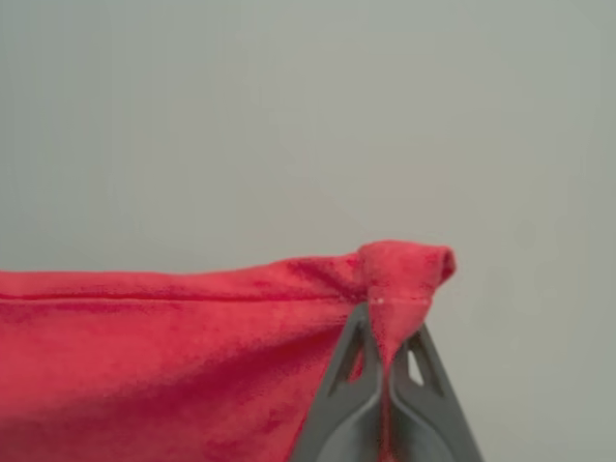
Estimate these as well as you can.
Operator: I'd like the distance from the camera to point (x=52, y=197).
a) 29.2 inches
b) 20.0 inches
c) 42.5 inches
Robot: b
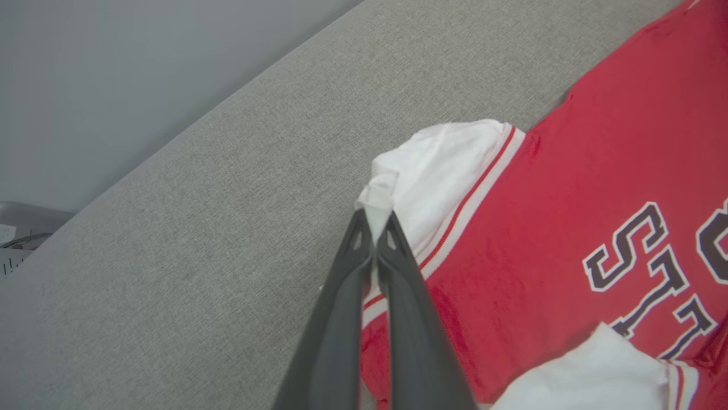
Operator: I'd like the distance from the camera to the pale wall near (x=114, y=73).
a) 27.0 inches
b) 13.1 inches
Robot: b
